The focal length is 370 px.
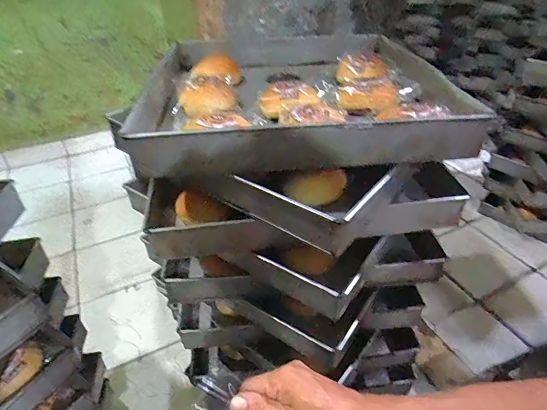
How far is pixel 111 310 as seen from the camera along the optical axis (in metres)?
1.25

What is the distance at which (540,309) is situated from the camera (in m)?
1.22

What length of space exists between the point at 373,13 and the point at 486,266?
167.3 centimetres

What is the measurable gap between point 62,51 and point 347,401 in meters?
2.09

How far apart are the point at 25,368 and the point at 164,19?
194.2 cm

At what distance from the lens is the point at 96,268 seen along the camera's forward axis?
1.53m

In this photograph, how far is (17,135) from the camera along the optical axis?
196.2cm

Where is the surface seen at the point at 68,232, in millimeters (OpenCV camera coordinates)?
(-888, 121, 1602)

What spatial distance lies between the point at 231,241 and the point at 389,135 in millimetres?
270

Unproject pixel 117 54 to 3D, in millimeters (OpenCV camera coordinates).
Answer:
(-835, -809, 1983)

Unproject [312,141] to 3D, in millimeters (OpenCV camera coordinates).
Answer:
(48, -78, 451)

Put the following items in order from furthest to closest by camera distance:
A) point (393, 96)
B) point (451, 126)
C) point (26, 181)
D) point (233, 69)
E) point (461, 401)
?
1. point (26, 181)
2. point (233, 69)
3. point (393, 96)
4. point (451, 126)
5. point (461, 401)

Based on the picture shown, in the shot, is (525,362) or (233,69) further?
(525,362)

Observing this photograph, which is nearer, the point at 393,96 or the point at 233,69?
the point at 393,96

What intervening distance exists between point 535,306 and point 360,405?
1.17m

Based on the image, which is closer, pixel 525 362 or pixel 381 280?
pixel 381 280

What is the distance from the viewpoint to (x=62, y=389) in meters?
0.64

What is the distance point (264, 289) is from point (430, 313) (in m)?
0.86

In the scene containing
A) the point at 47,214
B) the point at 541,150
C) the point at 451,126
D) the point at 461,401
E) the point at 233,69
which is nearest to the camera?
the point at 461,401

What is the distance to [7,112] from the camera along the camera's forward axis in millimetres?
1893

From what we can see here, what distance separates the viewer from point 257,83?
30.24 inches

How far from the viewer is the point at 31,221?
1562 mm

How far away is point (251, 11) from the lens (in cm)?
230.3
